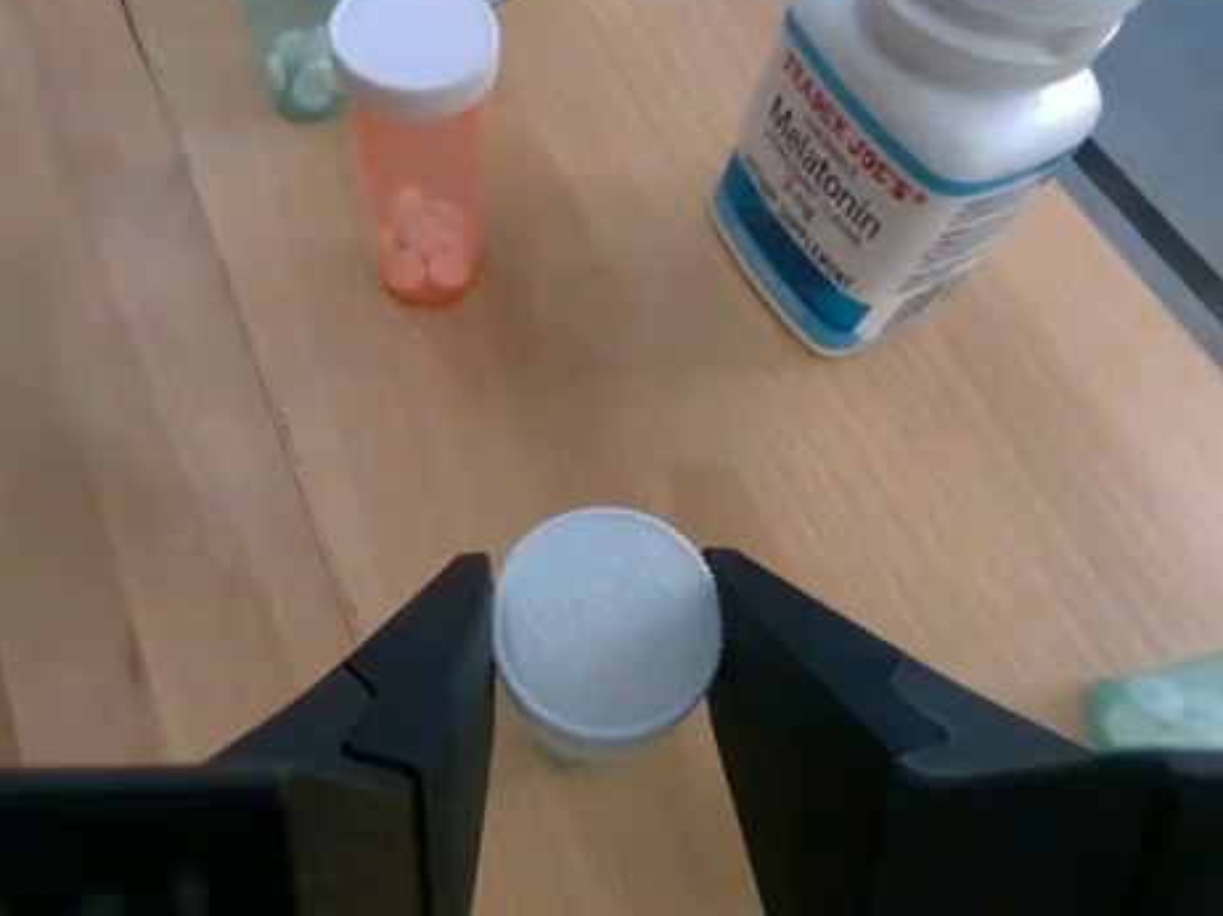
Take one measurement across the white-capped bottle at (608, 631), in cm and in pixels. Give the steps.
True size ≈ 2.6 cm
Opposite edges: (569, 513), (645, 742)
Size in the image = √((645 - 569)² + (742 - 513)²) = 241 px
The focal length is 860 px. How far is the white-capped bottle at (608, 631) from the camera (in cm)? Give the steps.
Depth = focal length × true size / size in the image = 860 × 2.6 / 241 = 9.3 cm
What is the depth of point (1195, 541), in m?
0.17
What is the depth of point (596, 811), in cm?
14.6
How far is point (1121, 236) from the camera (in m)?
1.50
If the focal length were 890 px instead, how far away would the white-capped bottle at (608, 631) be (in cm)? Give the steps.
Depth = focal length × true size / size in the image = 890 × 2.6 / 241 = 9.6 cm
